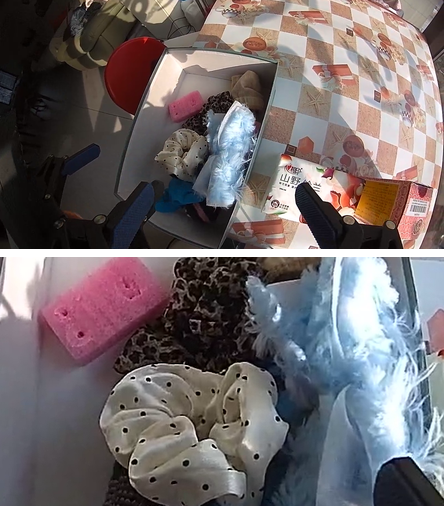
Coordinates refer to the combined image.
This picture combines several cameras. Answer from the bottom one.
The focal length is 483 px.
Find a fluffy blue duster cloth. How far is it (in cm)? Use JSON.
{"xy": [340, 370], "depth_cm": 19.7}
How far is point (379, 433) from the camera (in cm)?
17.9
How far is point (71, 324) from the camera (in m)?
0.289
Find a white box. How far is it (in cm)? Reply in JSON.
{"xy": [8, 338], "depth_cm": 23.3}
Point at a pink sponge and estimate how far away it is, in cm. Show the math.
Pixel: (105, 312)
Endpoints: (58, 342), (153, 273)
Size in pixels = √((153 − 58)² + (342 − 273)²) = 117 px
Actual size ≈ 7.2 cm
Depth = focal length × actual size / size in pixels = 483 × 7.2 / 117 = 29.7 cm
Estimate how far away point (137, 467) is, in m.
0.191
